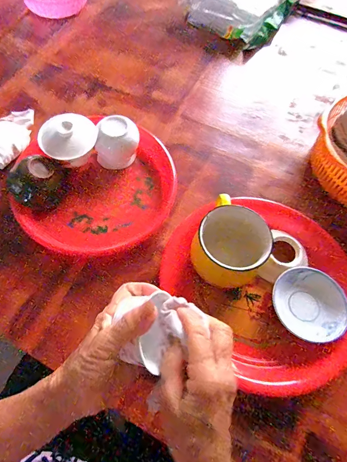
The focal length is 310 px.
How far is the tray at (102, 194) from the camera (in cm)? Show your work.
Opposite edges: (30, 238), (173, 162)
Physical size ≈ 26.1 cm
Size in the image = √((173 - 30)² + (238 - 162)²) = 162 px
Depth = focal length · physical size / size in the image = 310 · 26.1 / 162 = 49.9 cm
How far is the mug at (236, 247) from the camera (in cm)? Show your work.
Opposite edges: (252, 210), (205, 281)
Physical size ≈ 11.6 cm
Size in the image = √((252 - 205)² + (281 - 210)²) = 85 px
Depth = focal length · physical size / size in the image = 310 · 11.6 / 85 = 42.3 cm
